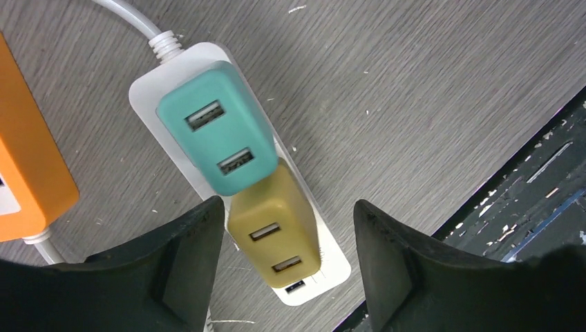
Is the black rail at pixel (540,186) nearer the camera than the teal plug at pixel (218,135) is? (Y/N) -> N
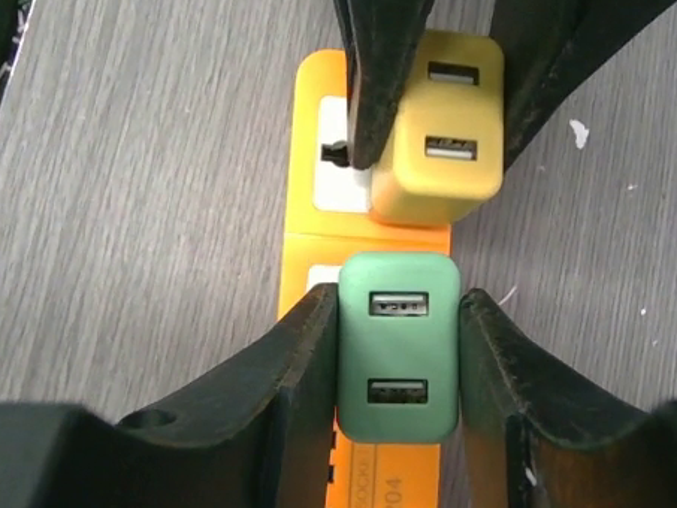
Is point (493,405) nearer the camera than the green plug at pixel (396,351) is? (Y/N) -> Y
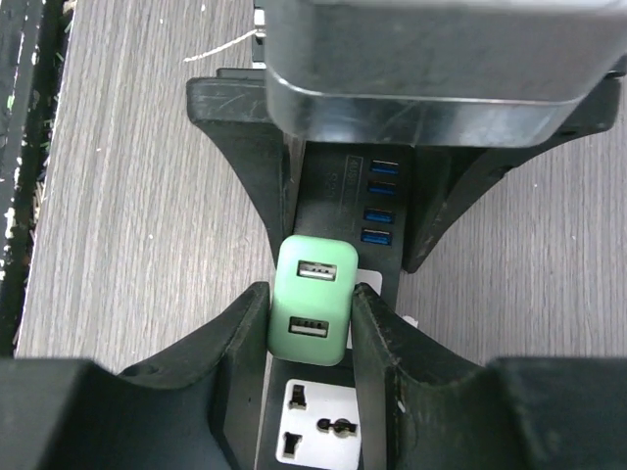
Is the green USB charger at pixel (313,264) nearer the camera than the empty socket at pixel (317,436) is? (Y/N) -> Y
